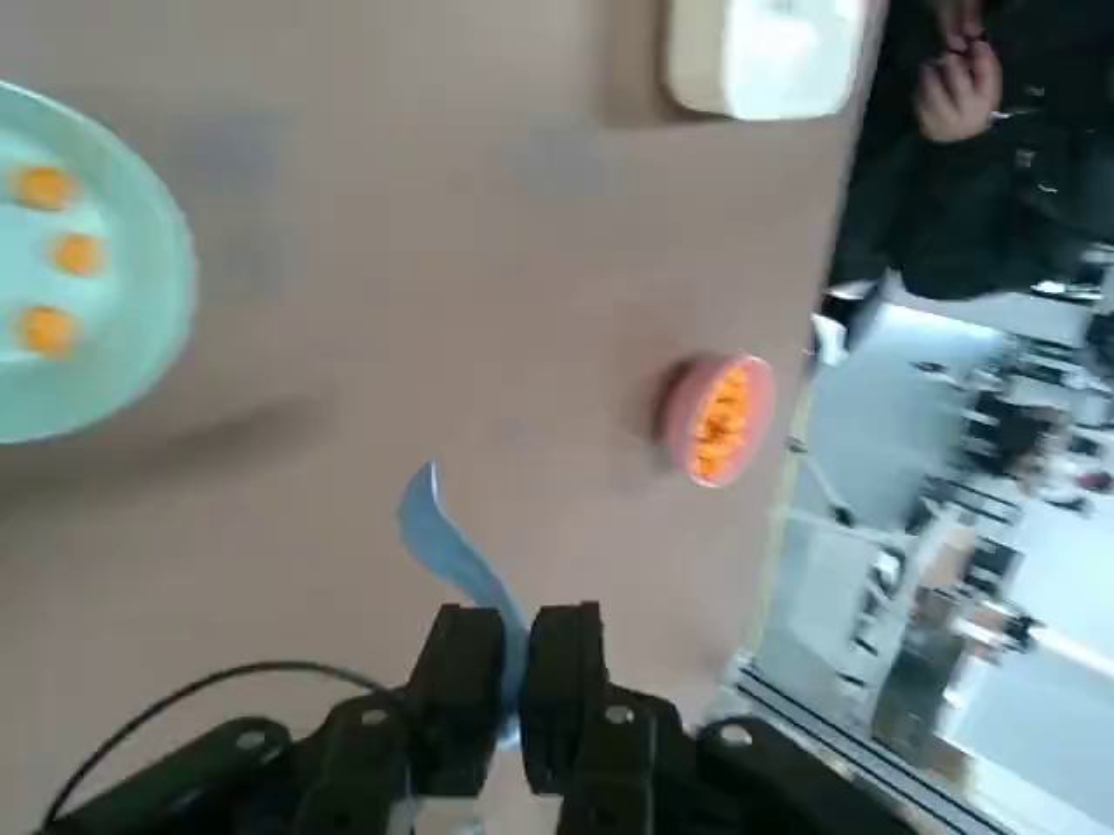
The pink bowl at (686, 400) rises 5.6 cm from the table.
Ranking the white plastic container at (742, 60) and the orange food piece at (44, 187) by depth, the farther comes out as the white plastic container.
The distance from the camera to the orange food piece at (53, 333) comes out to 26.8 cm.
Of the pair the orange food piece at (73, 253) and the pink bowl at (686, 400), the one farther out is the pink bowl.
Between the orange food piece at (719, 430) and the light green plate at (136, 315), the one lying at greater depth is the orange food piece.
